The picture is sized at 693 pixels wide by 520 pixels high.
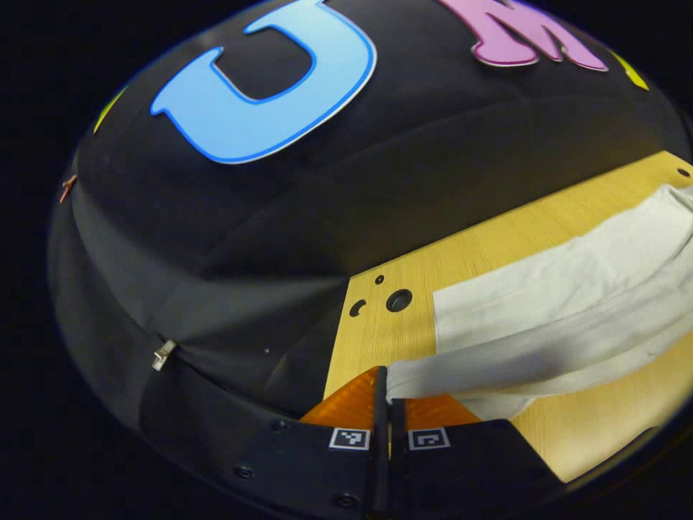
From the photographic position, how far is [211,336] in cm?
49.1

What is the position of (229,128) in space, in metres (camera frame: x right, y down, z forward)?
(-0.178, -0.206, 0.246)

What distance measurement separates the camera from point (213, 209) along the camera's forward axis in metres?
0.366

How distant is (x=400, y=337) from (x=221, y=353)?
47.0 cm

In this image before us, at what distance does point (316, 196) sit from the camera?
1.163ft

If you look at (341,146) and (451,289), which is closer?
(341,146)

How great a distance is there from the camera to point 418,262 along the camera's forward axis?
453mm

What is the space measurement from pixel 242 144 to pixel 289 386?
0.667 meters

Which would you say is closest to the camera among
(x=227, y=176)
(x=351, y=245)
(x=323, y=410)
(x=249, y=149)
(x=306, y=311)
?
(x=323, y=410)

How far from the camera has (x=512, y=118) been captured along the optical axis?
0.677 ft

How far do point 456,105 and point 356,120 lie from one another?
0.136m

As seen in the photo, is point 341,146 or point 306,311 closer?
point 341,146

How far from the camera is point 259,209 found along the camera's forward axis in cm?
37.0

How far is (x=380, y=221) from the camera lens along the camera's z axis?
0.400 metres

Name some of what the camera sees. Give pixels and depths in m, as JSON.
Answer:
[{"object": "wooden table", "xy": [391, 339], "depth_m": 0.350}]

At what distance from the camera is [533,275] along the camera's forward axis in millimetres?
250

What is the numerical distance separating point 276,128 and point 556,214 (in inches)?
19.77

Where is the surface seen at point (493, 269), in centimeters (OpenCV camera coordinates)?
(23.6, 1.6, 31.9)
